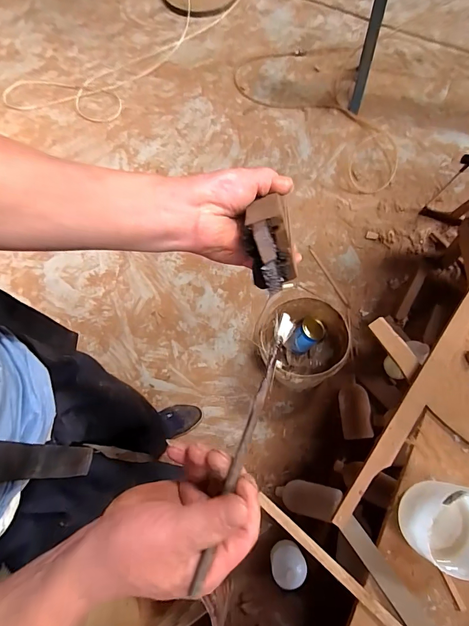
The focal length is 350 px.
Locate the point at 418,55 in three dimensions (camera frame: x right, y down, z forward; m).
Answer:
(0.891, -1.204, 1.736)

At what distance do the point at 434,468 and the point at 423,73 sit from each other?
1888 millimetres

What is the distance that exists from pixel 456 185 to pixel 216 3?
146.4 centimetres

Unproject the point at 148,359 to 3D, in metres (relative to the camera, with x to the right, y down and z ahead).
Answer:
(-0.301, 0.182, 1.301)

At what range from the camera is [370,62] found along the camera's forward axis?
61.85 inches

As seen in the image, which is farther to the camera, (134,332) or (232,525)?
(134,332)

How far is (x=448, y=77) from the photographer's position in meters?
1.628

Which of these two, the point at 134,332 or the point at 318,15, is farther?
the point at 318,15

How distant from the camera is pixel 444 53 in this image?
66.59 inches

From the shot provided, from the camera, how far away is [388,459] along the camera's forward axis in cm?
42.3

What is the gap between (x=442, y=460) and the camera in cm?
44.1

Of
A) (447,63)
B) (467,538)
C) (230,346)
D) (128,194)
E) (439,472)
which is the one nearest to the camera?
(128,194)

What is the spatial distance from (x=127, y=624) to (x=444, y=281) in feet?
4.902

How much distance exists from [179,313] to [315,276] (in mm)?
524

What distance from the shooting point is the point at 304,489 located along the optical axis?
0.976 meters

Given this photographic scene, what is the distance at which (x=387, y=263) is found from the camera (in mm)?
1326

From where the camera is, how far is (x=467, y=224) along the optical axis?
42.68 inches

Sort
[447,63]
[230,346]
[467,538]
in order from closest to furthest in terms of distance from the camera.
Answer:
[467,538] < [230,346] < [447,63]

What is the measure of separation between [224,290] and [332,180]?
2.163 ft

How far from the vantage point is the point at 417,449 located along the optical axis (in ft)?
1.471

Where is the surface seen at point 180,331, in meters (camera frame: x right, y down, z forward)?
(-0.189, 0.084, 1.334)

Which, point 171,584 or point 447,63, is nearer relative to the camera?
point 171,584

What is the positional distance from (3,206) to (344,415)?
3.348 feet
